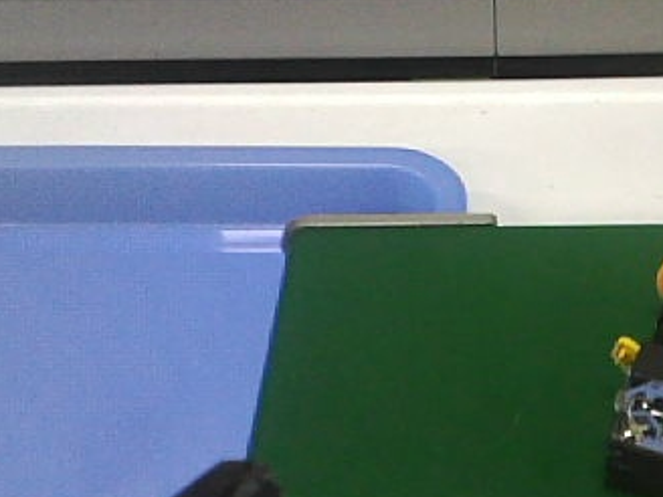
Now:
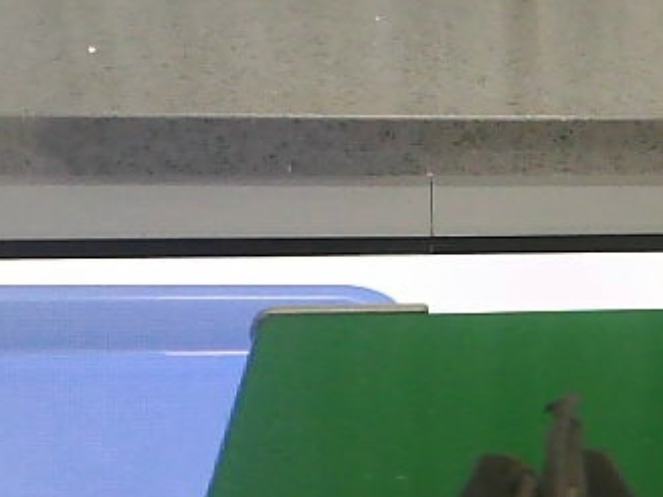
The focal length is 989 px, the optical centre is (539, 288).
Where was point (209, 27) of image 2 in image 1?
out of view
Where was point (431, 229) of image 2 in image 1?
[495, 48]
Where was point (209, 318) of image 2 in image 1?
[236, 189]
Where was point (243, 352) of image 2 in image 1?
[280, 227]
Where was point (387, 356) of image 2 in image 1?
[448, 288]
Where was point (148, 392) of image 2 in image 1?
[174, 285]
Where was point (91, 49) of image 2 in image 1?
out of view
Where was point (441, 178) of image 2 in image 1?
out of view
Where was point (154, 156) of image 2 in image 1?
out of view
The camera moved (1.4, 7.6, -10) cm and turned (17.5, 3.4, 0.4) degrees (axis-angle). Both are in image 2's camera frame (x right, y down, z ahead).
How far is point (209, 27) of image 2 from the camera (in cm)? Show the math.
In image 1: out of view, so can't triangulate
Depth by eye: about 71.5 cm
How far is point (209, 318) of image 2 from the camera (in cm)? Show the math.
In image 1: (236, 189)
Lens distortion: small
Without the rotation = (236, 189) rotated by (-17.5, -3.4, -0.4) degrees = (165, 498)
Shift in y = 498 - 318 = 180 px
Pixels from centre = 498 - 288 = 210 px
Depth = (focal length * move down - pixels from centre * move ahead) / shift = (989 * 7.6 - 210 * (-10)) / 180 = (7516.4 - (-2100)) / 180 = 9616.4 / 180 = 53.4 cm
